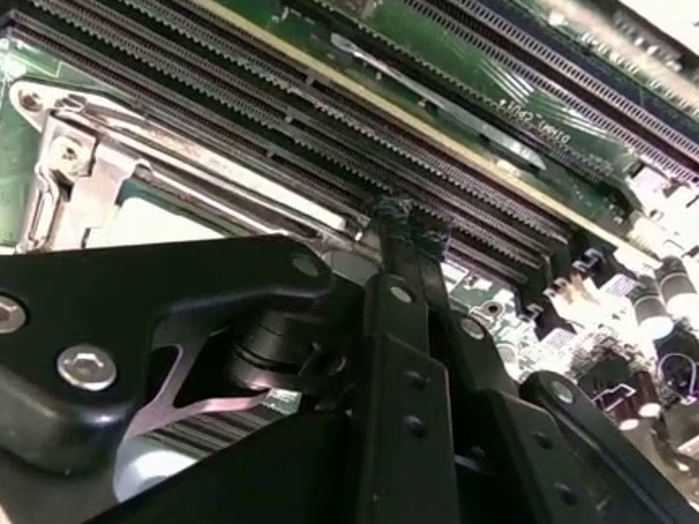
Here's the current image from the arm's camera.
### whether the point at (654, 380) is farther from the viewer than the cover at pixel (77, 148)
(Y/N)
Y

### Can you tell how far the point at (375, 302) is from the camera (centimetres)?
11.1

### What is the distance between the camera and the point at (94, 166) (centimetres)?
15.1

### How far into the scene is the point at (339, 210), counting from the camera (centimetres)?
15.7

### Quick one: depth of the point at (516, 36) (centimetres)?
11.9

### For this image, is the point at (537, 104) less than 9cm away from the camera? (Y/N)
N

